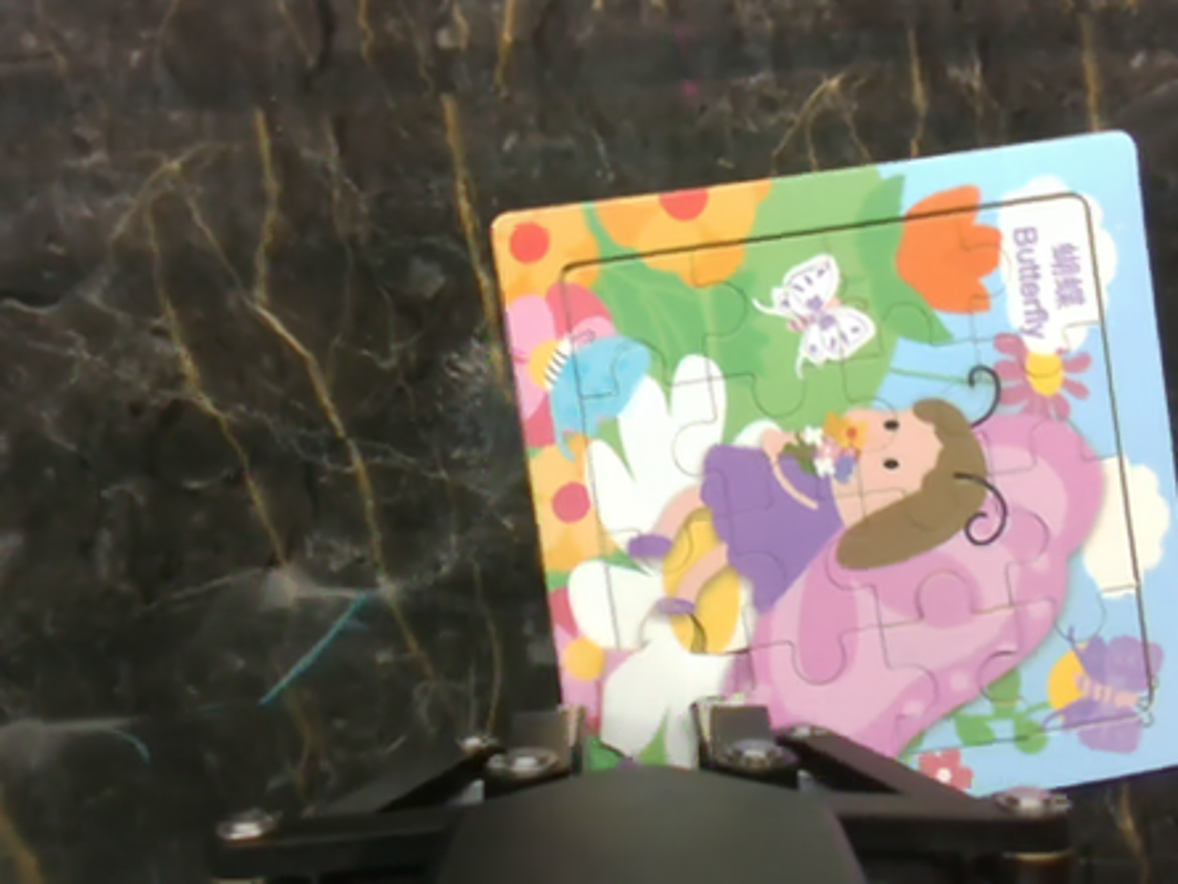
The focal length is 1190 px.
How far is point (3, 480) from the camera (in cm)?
25.8
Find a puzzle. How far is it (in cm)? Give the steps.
Pixel: (840, 353)
Edge pixels: (540, 532), (1172, 447)
Apparent size = sqrt((1172 - 540)^2 + (532 - 447)^2) = 638 px
Actual size: about 14.8 cm
Distance = focal length * actual size / apparent size = 1190 * 14.8 / 638 = 27.6 cm
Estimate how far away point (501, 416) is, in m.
0.268
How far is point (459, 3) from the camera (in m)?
0.262
